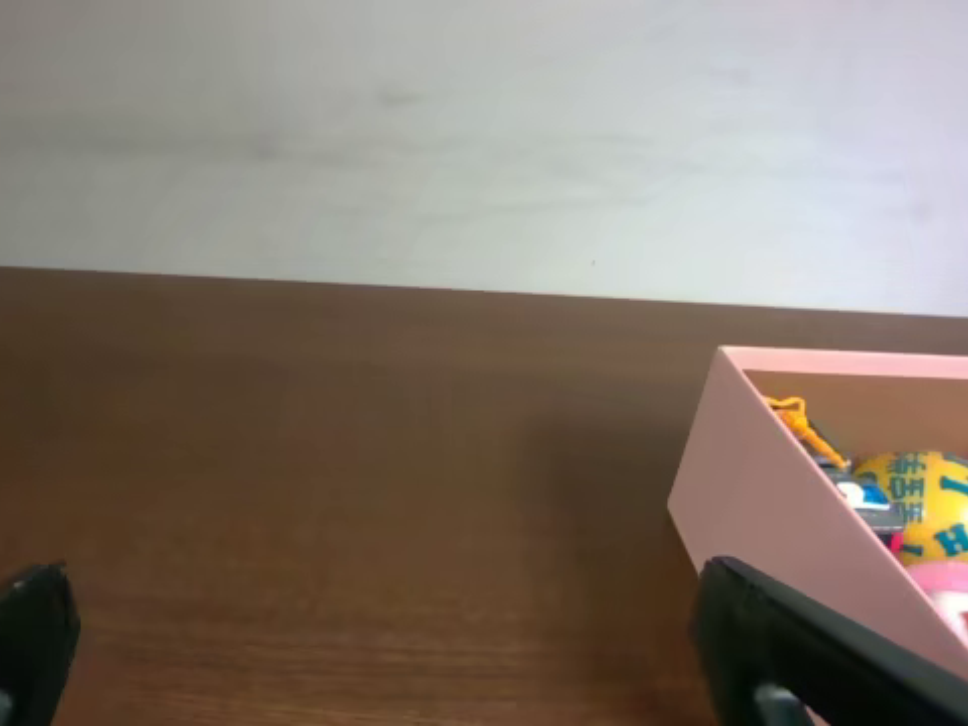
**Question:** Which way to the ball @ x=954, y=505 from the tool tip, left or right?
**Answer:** Right

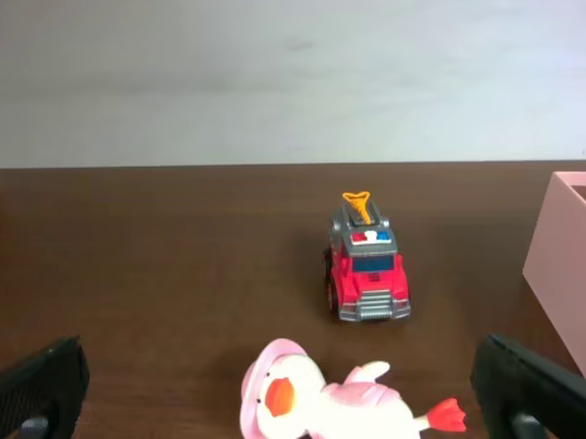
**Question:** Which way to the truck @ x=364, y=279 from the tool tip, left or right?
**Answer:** Right

